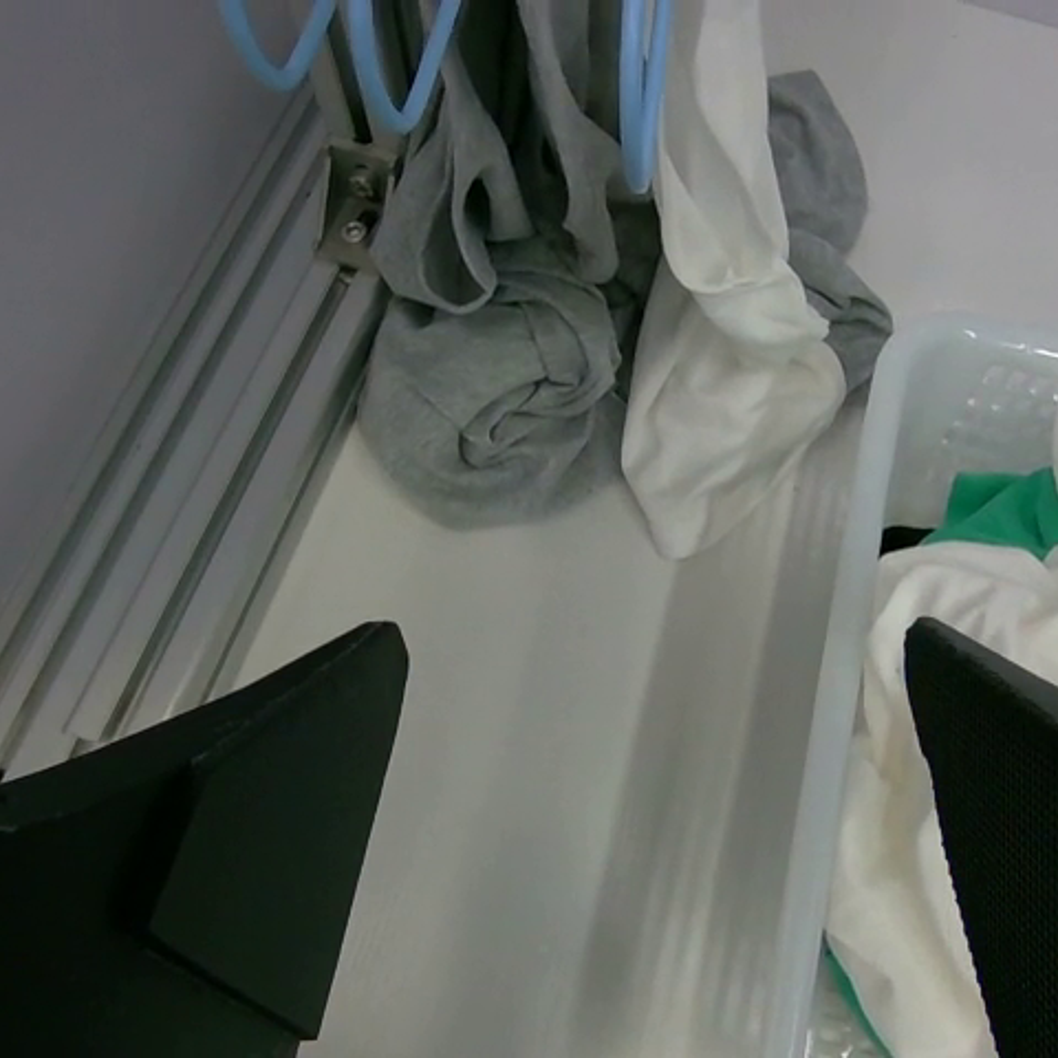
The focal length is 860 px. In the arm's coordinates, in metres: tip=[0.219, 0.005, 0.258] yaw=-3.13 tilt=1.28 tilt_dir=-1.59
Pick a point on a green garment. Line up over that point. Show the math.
Green garment: pixel (995, 508)
Spot straight below the gripper: (589, 795)
Gap right in the image ≈ 0.169 m
Gap up in the image ≈ 0.115 m
Image right, in the arm's axes = (cos(yaw), sin(yaw)) = (cos(-3.13), sin(-3.13)) = (-1.000, -0.012)
Image up, in the arm's axes = (-sin(yaw), cos(yaw)) = (0.012, -1.000)
Move = gap right × image right + gap up × image up = 0.169 × (-1.000, -0.012) + 0.115 × (0.012, -1.000) = (-0.168, -0.117) m
New position = tip + move = (0.219, 0.005) + (-0.168, -0.117) = (0.051, -0.112) m
Distance to move = √((-0.168)² + (-0.117)²) = 0.205 m
Lined up already (within 0.02 m)? 0.205 ≥ 0.02, so no
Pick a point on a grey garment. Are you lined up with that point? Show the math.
Grey garment: pixel (818, 166)
Spot straight below the gripper: (589, 795)
Gap right in the image ≈ 0.123 m
Gap up in the image ≈ 0.358 m
Image right, in the arm's axes = (cos(yaw), sin(yaw)) = (cos(-3.13), sin(-3.13)) = (-1.000, -0.012)
Image up, in the arm's axes = (-sin(yaw), cos(yaw)) = (0.012, -1.000)
Move = gap right × image right + gap up × image up = 0.123 × (-1.000, -0.012) + 0.358 × (0.012, -1.000) = (-0.119, -0.359) m
New position = tip + move = (0.219, 0.005) + (-0.119, -0.359) = (0.100, -0.354) m
Distance to move = √((-0.119)² + (-0.359)²) = 0.378 m
Lined up (within 0.02 m)? 0.378 ≥ 0.02, so no
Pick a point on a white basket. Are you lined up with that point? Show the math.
White basket: pixel (966, 391)
Spot straight below the gripper: (589, 795)
Gap right in the image ≈ 0.152 m
Gap up in the image ≈ 0.158 m
Image right, in the arm's axes = (cos(yaw), sin(yaw)) = (cos(-3.13), sin(-3.13)) = (-1.000, -0.012)
Image up, in the arm's axes = (-sin(yaw), cos(yaw)) = (0.012, -1.000)
Move = gap right × image right + gap up × image up = 0.152 × (-1.000, -0.012) + 0.158 × (0.012, -1.000) = (-0.150, -0.160) m
New position = tip + move = (0.219, 0.005) + (-0.150, -0.160) = (0.069, -0.155) m
Distance to move = √((-0.150)² + (-0.160)²) = 0.219 m
Lined up (within 0.02 m)? 0.219 ≥ 0.02, so no
